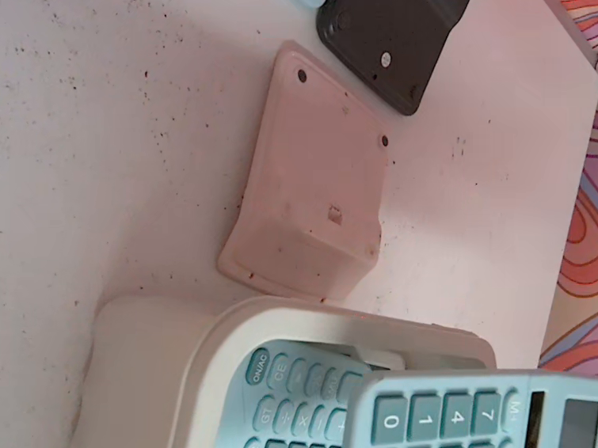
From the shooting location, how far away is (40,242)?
276 mm

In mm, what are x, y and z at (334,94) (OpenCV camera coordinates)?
(27, -82, 383)

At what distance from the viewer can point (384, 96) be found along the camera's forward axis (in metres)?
0.425

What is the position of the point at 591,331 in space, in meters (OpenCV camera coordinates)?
(0.425, 0.146, 0.726)

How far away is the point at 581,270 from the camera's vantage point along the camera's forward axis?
0.757 m

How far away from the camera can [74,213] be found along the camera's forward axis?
0.286 m

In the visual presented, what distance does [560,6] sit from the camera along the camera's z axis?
0.650 meters

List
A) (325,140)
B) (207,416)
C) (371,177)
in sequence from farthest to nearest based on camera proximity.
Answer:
(371,177)
(325,140)
(207,416)

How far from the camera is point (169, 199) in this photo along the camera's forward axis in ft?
1.051

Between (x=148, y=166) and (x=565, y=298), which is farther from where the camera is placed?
(x=565, y=298)

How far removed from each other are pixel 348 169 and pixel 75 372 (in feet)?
0.698

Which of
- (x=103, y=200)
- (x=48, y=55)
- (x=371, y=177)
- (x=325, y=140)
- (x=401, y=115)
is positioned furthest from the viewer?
(x=401, y=115)

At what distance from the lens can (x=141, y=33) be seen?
0.304m

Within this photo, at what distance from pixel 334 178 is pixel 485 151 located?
9.62 inches

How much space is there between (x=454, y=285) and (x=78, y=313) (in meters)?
0.370

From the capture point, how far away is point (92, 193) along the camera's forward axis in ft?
0.956

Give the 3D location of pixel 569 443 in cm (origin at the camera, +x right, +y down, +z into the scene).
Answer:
(13.2, 10.1, 23.9)

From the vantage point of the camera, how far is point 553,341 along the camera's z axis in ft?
2.494

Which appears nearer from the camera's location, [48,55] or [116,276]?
[48,55]

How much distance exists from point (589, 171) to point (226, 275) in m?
0.661

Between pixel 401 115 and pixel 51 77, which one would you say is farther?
pixel 401 115

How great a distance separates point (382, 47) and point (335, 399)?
0.244 metres

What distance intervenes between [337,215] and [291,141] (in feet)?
0.188
